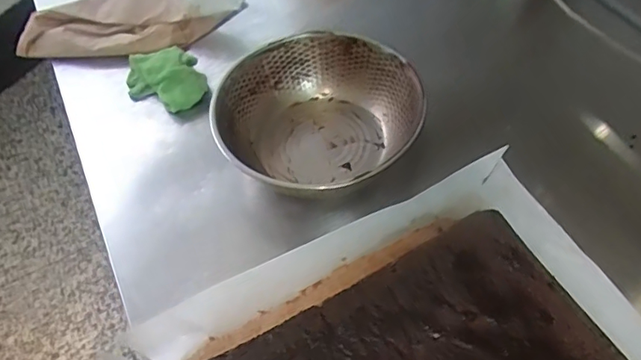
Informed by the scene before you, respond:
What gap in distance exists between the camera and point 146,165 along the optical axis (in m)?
0.717

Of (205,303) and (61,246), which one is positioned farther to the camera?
(61,246)

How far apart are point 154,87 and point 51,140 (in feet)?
4.581

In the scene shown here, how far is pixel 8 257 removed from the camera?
65.44 inches

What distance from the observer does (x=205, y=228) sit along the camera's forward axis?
63.4 centimetres

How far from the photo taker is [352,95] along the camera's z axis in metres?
0.738

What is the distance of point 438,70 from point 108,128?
1.891 ft

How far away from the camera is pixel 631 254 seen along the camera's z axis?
0.855 m

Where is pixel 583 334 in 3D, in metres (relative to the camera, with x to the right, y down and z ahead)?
(0.248, 0.145, 0.487)

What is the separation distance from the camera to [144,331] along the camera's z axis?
55.6 cm

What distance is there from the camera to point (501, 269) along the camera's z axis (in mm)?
528

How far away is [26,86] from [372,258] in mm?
2197

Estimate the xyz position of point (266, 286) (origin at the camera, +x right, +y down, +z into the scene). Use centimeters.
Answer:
(-5.8, 11.5, 55.6)

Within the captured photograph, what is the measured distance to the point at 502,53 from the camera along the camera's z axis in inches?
35.96

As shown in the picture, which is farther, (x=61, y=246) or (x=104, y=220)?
(x=61, y=246)

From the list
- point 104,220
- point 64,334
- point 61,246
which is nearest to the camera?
point 104,220

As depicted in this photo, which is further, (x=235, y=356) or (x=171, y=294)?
(x=171, y=294)

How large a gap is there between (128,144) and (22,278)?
108.6cm

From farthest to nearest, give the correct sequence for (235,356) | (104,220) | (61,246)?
(61,246), (104,220), (235,356)

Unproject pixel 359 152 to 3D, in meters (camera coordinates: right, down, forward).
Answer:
(0.052, -0.036, 0.680)

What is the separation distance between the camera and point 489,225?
0.550m

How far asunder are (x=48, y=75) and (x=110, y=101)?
1704mm

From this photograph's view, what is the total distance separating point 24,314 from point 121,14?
1093 mm
